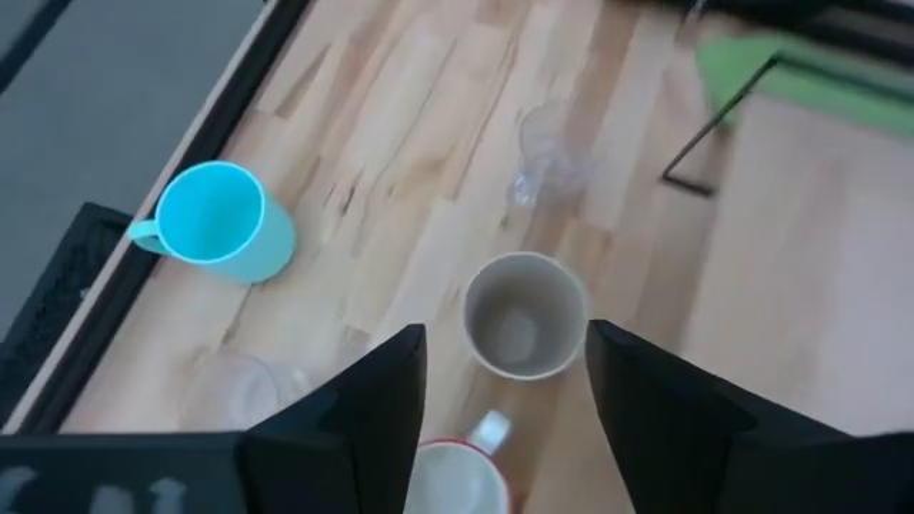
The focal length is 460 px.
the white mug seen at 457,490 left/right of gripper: Left
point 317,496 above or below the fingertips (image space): Below
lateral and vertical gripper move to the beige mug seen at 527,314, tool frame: Right by 5 centimeters, down by 14 centimeters
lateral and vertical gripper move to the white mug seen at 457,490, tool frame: Left by 1 centimeter, down by 19 centimeters
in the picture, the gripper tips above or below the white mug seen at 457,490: Above
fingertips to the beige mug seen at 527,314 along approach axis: 29 centimeters
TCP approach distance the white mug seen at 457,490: 13 centimeters
